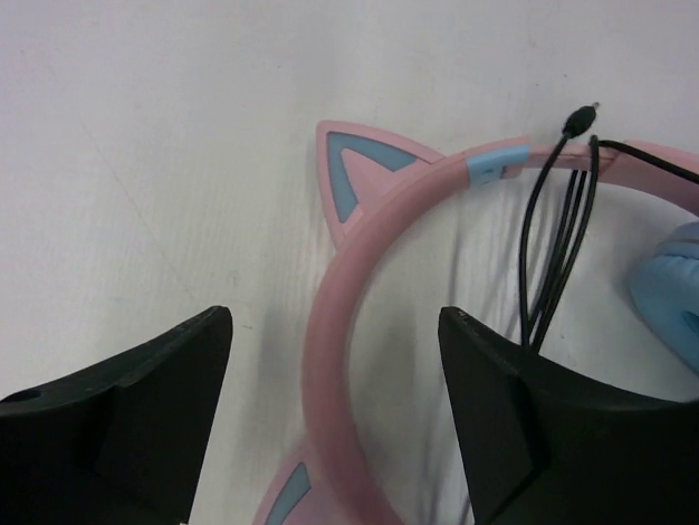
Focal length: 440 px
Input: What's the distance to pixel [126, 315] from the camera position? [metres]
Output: 0.184 metres
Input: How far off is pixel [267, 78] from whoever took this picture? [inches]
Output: 7.4 inches
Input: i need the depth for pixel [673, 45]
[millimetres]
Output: 180 millimetres
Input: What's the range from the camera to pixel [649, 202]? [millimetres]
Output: 174 millimetres
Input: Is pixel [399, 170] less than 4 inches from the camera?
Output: no
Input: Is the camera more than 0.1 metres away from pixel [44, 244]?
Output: yes
